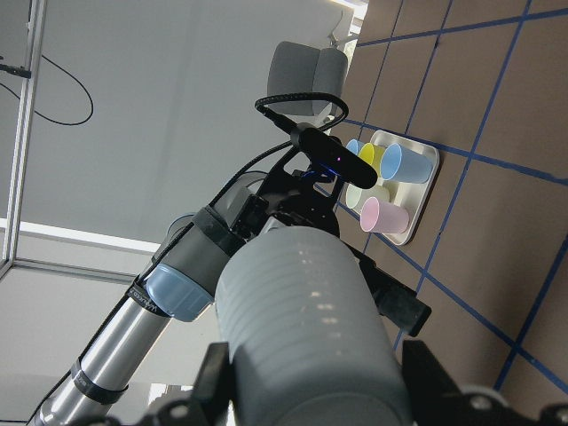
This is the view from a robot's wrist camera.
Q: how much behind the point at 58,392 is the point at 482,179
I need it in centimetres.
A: 20.1 cm
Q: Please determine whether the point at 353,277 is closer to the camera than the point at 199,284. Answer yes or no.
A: yes
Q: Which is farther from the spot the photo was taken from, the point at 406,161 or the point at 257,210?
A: the point at 406,161
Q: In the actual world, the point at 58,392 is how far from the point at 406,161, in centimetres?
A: 68.8 cm
